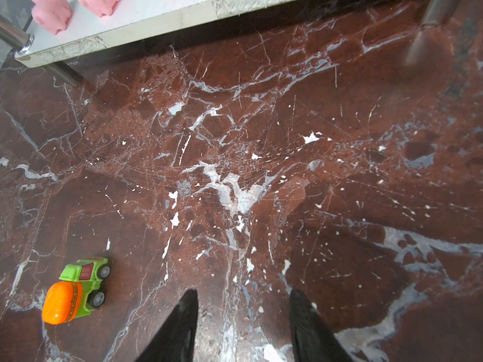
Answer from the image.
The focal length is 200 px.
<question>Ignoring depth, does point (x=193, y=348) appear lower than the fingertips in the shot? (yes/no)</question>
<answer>Yes.</answer>
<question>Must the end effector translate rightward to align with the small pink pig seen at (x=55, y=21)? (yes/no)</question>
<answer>No.</answer>
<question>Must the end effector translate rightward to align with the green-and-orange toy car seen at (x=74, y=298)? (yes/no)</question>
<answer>No.</answer>
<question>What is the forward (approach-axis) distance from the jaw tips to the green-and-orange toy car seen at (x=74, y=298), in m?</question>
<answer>0.054</answer>
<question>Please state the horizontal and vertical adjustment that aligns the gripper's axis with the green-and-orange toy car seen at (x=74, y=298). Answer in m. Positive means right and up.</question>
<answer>-0.141, -0.075</answer>
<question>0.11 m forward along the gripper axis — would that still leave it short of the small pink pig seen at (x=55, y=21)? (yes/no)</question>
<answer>Yes.</answer>
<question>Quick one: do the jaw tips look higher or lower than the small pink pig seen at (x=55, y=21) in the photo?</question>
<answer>Lower.</answer>
